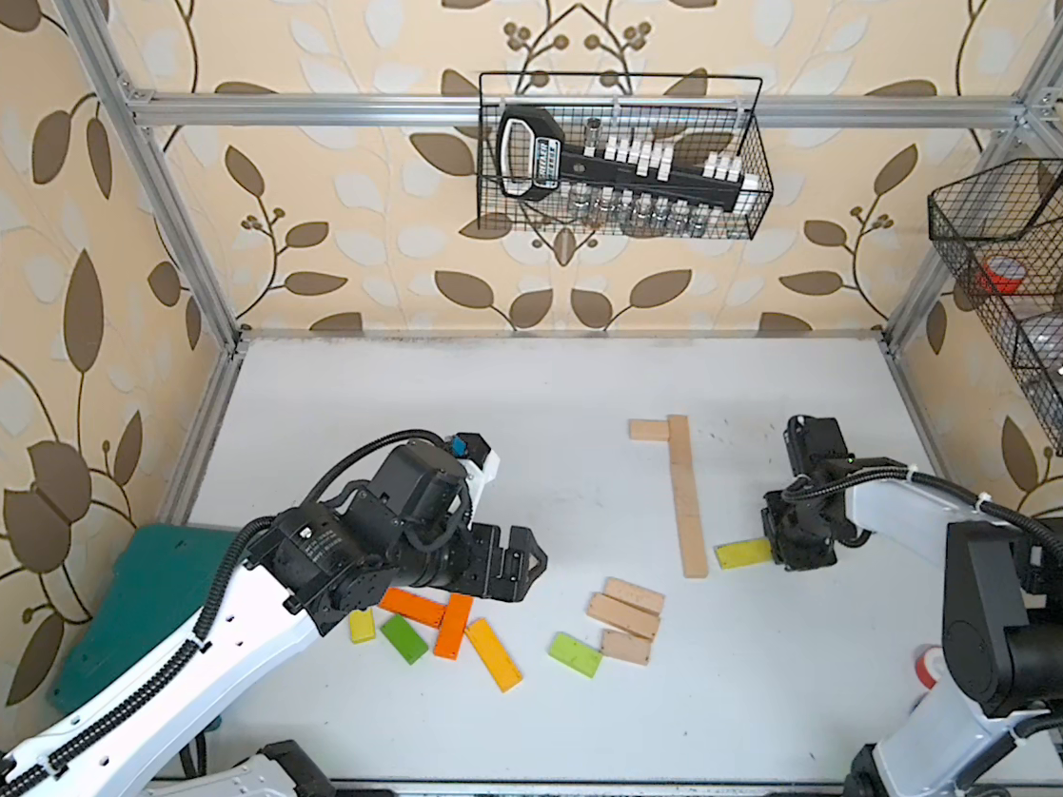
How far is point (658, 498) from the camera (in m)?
1.020
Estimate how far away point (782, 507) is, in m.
0.889
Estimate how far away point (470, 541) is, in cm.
63.2
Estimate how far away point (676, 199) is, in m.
0.871
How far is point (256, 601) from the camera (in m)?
0.469
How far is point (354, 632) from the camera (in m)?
0.886
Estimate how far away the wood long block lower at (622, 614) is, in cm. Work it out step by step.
Actual span: about 9.2 cm
Edges: (588, 603), (657, 626)
Span in the image = sqrt((657 - 588)^2 + (626 - 603)^2) = 73 px
Focal length: about 700 px
Depth = focal length * actual span / span in the image = 700 * 9.2 / 73 = 88.2 cm
